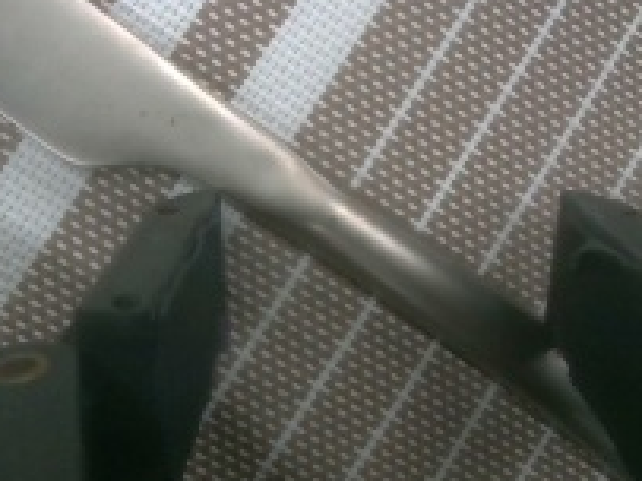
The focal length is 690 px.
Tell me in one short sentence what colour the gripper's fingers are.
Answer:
The gripper's fingers are black.
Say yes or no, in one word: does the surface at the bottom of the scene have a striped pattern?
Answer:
Yes
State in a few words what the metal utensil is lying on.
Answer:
A woven, striped mat
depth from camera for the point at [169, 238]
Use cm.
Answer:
It's about 8.0 centimeters away.
